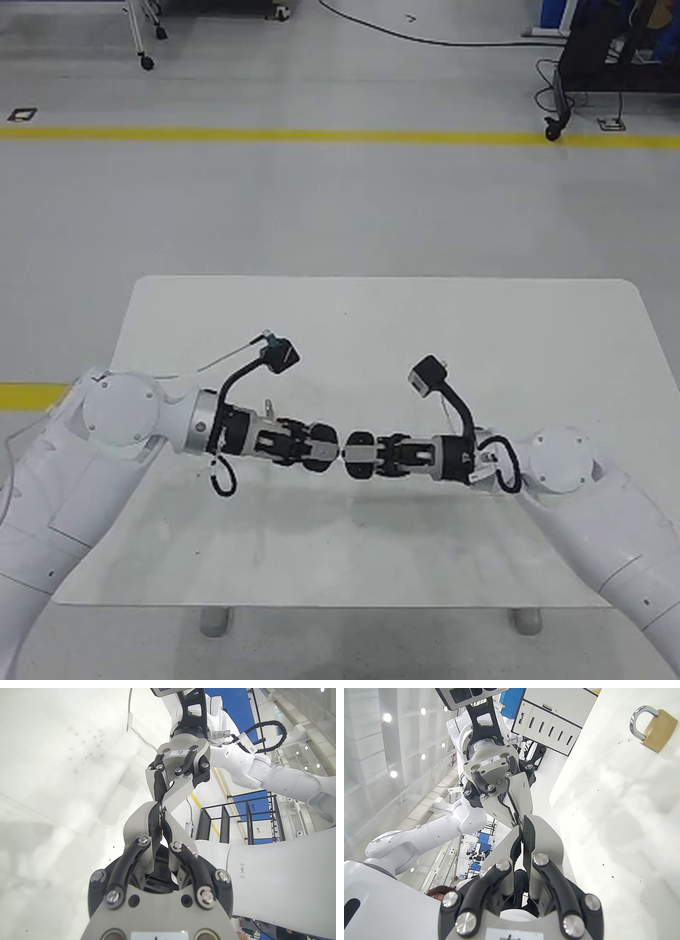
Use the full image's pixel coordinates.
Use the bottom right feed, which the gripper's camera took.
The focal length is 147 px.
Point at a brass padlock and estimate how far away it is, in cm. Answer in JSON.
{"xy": [655, 731], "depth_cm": 17.0}
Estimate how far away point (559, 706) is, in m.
1.596
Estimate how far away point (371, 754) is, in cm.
286.6
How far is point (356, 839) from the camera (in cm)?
312.0
